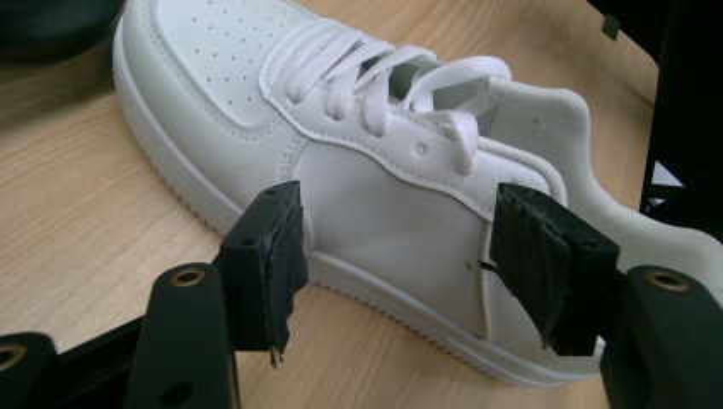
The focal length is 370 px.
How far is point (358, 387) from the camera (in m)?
0.17
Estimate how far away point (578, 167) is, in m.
0.15
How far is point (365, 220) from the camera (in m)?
0.14
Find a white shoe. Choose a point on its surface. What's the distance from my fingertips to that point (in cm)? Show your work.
Where the fingertips would meet: at (394, 211), depth ≈ 11.2 cm
White shoe: at (254, 111), depth ≈ 13.6 cm
Ahead = object depth − fingertip depth = 13.6 − 11.2 = 2.4 cm
Right of the fingertips ≈ -4.9 cm
Down from the fingertips ≈ -3.6 cm
Total distance = √(ahead² + right² + down²) = √(2.4² + (-4.9)² + (-3.6)²) = 6.5 cm
